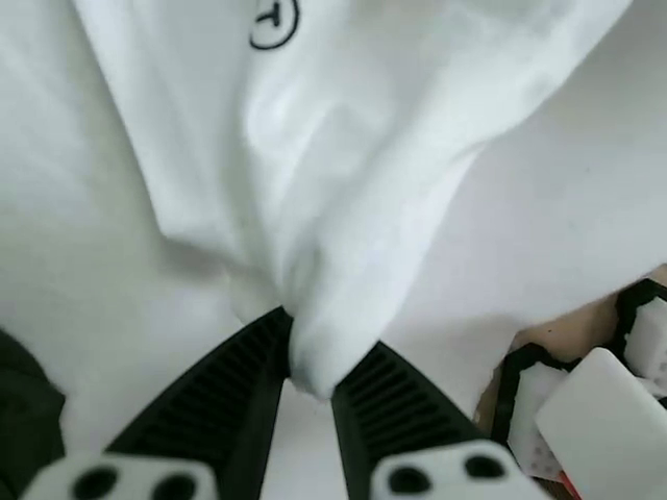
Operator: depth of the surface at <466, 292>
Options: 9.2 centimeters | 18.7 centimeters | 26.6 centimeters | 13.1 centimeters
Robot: 18.7 centimeters
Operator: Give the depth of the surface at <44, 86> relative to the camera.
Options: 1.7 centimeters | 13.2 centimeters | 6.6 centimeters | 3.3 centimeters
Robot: 13.2 centimeters
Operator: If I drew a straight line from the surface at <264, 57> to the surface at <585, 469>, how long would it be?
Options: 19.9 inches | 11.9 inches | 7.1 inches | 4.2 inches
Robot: 7.1 inches
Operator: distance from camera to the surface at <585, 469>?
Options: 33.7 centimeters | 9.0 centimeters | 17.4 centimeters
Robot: 17.4 centimeters
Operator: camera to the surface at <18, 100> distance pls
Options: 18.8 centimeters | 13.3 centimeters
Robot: 13.3 centimeters
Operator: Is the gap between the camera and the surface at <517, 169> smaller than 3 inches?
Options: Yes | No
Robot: No
